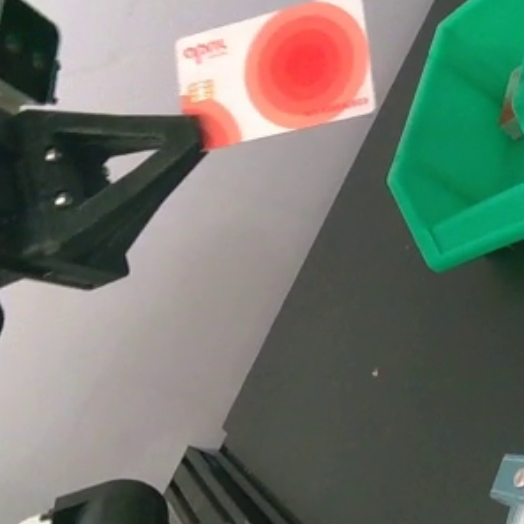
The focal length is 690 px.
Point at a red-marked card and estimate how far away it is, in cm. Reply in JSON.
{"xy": [283, 71], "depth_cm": 28.4}
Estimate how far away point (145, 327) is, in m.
0.751
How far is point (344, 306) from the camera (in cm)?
60.5
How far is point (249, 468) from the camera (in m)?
0.621
